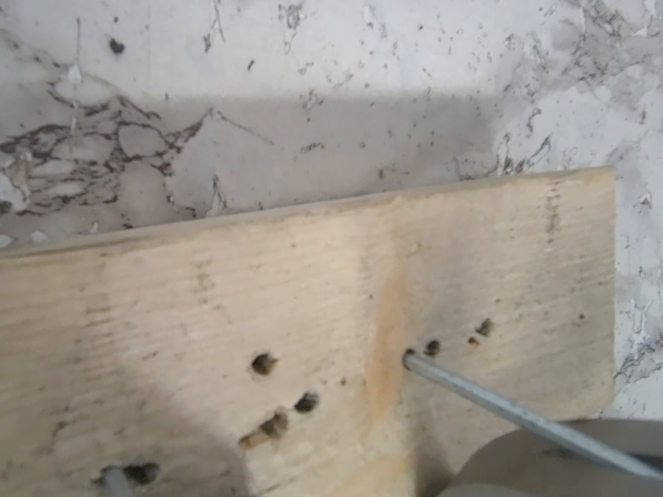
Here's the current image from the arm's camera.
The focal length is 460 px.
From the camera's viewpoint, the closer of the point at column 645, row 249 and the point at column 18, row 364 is the point at column 18, row 364.
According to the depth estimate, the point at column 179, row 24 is 0.11 m from the camera.
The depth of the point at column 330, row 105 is 0.14 m.
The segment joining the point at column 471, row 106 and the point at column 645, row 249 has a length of 0.13 m.
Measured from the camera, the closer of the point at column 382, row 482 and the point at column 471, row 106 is the point at column 382, row 482.
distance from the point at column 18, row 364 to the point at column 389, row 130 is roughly 0.12 m
